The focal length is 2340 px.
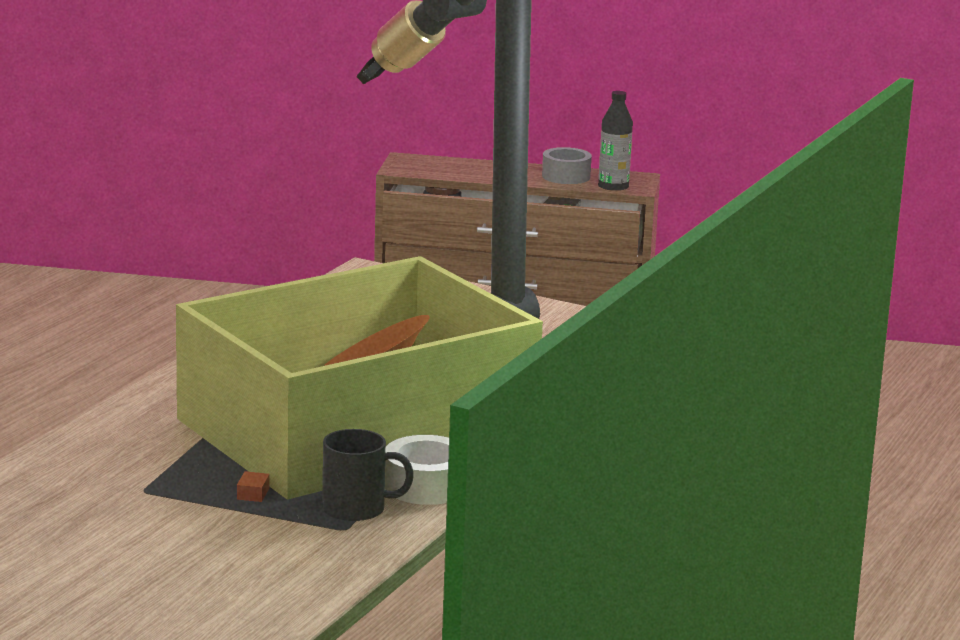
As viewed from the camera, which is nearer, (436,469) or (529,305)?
(436,469)

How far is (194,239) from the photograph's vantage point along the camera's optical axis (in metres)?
6.02

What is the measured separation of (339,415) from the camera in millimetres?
3019

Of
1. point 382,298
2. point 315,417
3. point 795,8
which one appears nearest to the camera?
point 315,417

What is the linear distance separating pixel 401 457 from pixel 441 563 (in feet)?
5.50

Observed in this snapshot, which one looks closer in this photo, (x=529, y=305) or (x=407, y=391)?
(x=407, y=391)

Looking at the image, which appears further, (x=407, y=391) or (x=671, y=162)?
(x=671, y=162)

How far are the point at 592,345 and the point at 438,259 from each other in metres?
2.41

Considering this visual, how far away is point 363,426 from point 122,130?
3052 mm

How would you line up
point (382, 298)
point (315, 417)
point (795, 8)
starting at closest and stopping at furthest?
point (315, 417)
point (382, 298)
point (795, 8)

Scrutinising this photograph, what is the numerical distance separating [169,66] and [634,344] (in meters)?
3.50

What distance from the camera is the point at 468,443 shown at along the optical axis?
7.227 feet

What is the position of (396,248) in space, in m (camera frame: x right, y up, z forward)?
(-0.173, 0.148, 4.842)

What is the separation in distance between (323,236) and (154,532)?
308.4 centimetres

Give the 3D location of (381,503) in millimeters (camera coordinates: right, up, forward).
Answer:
(-126, -234, 2980)

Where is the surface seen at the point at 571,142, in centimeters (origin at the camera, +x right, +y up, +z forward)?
(22.6, 43.9, 577.7)

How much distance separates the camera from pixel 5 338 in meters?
5.63

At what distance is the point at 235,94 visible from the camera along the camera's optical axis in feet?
19.23

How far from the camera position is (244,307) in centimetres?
323.2

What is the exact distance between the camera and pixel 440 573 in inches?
180.00

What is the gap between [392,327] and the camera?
3.33 metres

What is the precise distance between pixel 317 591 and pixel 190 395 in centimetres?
50.5

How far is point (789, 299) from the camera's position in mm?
3031
